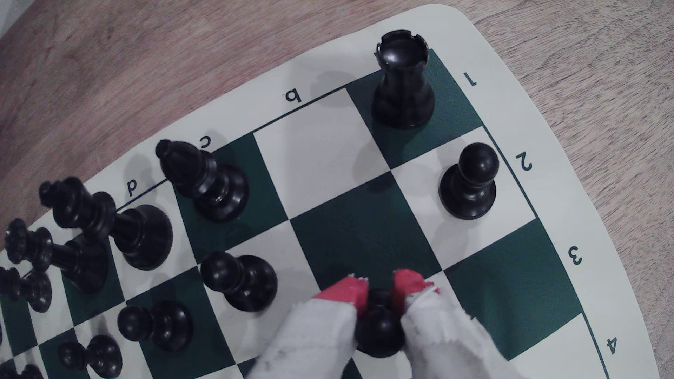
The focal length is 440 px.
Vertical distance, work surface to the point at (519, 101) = 0.0 cm
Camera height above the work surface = 13.8 cm
